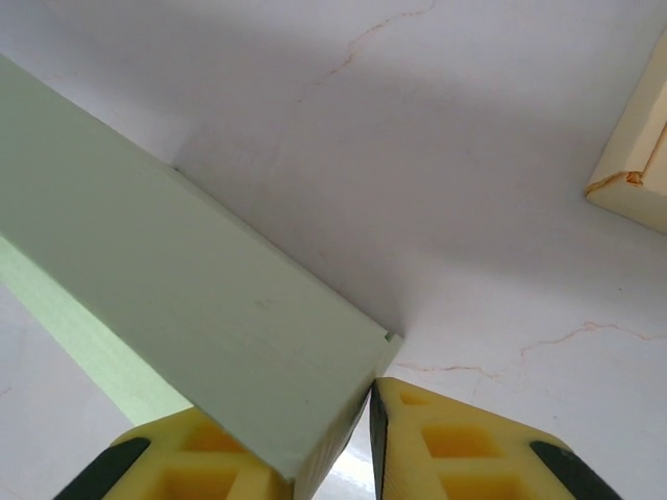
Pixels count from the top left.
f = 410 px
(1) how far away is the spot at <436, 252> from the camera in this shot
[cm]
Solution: 18.8 cm
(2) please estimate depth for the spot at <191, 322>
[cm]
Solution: 8.0 cm
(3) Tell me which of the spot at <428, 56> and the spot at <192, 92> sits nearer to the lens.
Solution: the spot at <428, 56>
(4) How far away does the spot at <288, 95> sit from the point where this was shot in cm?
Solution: 20.9 cm
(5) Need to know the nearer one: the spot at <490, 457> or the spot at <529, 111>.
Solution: the spot at <490, 457>
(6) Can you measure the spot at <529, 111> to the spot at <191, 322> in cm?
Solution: 17.0 cm
